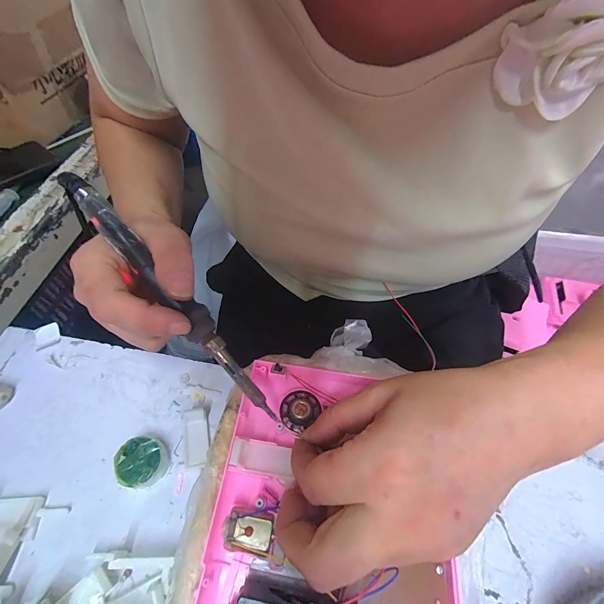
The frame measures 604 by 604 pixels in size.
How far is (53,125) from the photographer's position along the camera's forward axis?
47.2 cm

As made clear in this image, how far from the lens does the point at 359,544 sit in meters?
0.126

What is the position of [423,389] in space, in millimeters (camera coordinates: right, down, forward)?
(60, 44, 155)

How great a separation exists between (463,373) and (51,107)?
0.634 metres

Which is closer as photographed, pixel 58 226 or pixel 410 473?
pixel 410 473

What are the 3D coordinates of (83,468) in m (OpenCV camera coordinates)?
(-0.159, 0.122, 0.216)

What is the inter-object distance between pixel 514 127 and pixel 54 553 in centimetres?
37.1

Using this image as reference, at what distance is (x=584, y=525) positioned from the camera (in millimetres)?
209

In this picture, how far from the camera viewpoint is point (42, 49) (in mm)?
436

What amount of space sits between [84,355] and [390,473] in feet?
0.887

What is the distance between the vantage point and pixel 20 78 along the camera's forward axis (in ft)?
1.359

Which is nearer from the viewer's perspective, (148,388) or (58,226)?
(148,388)

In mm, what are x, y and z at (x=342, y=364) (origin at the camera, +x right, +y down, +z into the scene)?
(30, 47, 230)

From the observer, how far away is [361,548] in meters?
0.125

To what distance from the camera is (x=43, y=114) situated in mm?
453

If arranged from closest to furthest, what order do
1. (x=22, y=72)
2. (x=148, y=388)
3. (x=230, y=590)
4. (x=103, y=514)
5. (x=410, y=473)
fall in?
(x=410, y=473) < (x=230, y=590) < (x=103, y=514) < (x=148, y=388) < (x=22, y=72)

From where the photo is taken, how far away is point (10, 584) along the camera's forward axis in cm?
17.6

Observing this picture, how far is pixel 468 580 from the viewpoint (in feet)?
0.522

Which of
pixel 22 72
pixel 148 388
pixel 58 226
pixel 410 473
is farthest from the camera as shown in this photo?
pixel 22 72

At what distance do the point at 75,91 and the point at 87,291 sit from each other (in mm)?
531

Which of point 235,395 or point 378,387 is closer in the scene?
point 378,387

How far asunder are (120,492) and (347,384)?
178mm

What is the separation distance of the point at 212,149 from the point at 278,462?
0.722 feet
